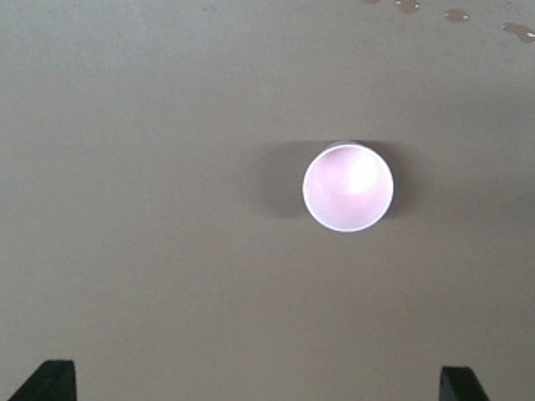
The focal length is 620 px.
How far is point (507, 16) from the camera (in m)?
0.573
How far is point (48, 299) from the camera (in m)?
0.651
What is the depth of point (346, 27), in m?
0.581
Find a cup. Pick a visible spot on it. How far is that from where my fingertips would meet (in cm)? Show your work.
Where the fingertips would meet: pixel (259, 400), depth ≈ 16.4 cm
Cup: pixel (347, 188), depth ≈ 60.0 cm
Ahead = object depth - fingertip depth = 60.0 - 16.4 = 43.6 cm
Right of the fingertips ≈ 5.9 cm
Down from the fingertips ≈ -4.2 cm
Total distance = √(ahead² + right² + down²) = √(43.6² + 5.9² + (-4.2)²) = 44.2 cm
